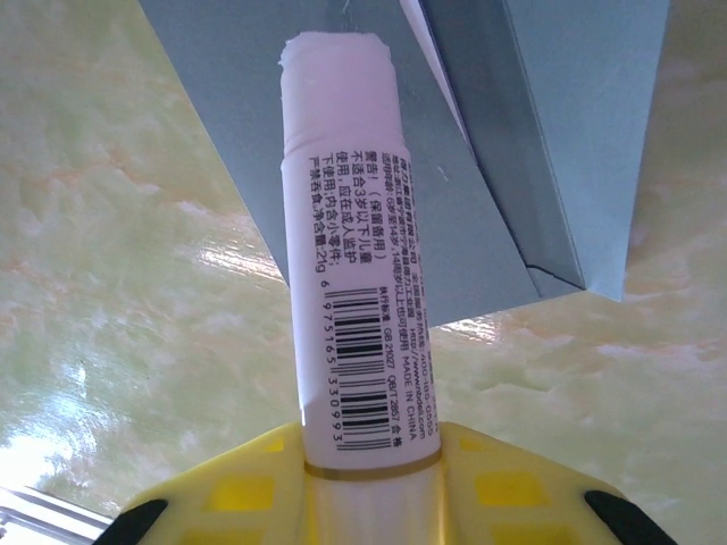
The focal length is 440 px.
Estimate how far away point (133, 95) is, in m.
0.17
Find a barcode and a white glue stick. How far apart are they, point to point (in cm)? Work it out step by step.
Barcode: at (357, 312), depth ≈ 7.3 cm
White glue stick: at (357, 288), depth ≈ 7.3 cm
Difference in the image plane ≈ 0.4 cm
Depth difference = 7.3 - 7.3 = 0.0 cm
Straight-line distance = √(difference in the image plane² + depth difference²) = √(0.4² + 0.0²) = 0.4 cm
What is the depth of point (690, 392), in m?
0.17
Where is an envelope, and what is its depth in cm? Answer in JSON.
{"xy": [526, 93], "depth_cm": 13.6}
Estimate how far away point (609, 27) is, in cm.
12.4
